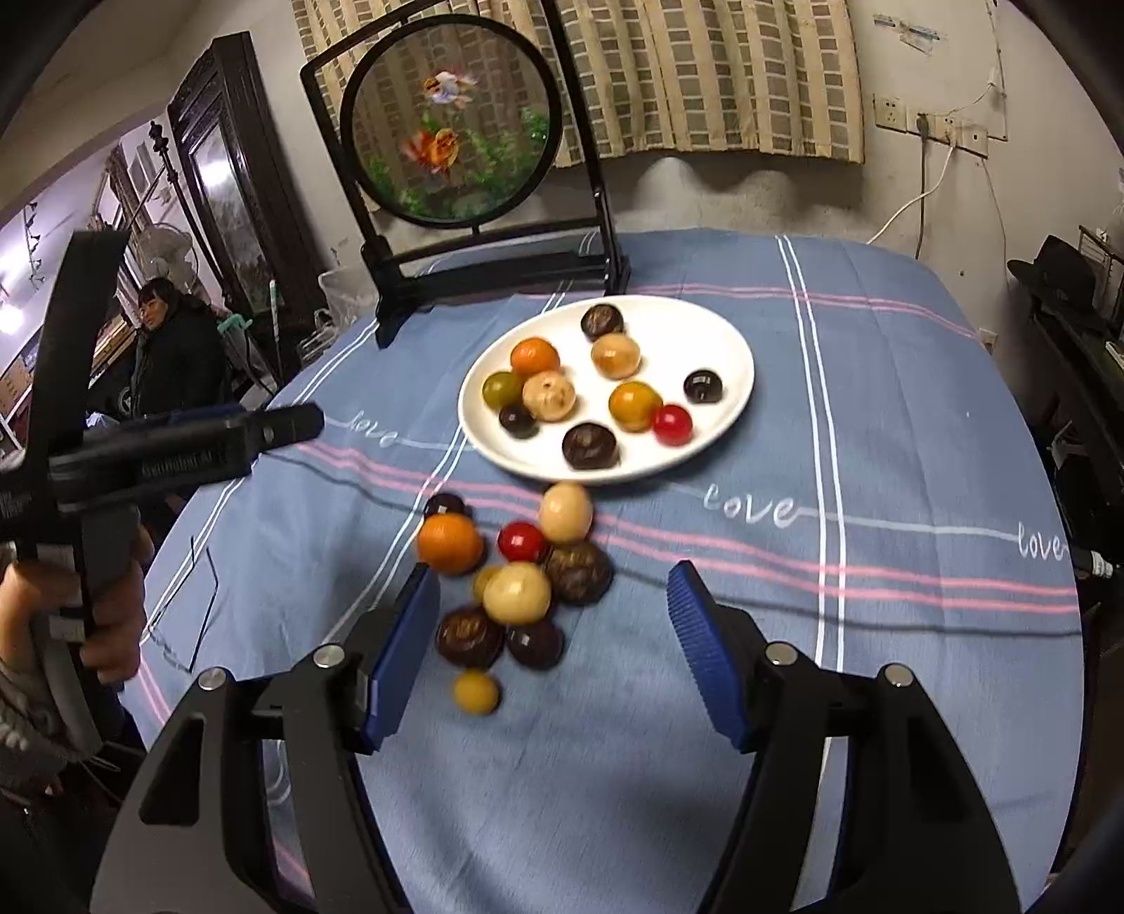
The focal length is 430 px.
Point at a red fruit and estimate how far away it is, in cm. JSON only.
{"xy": [520, 541], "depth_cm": 27.2}
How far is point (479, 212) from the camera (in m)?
0.483
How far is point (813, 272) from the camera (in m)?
0.424
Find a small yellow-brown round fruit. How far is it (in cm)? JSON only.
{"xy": [567, 509], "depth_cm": 27.2}
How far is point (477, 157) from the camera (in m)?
0.425
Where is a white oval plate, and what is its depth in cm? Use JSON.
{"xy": [681, 337], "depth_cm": 39.3}
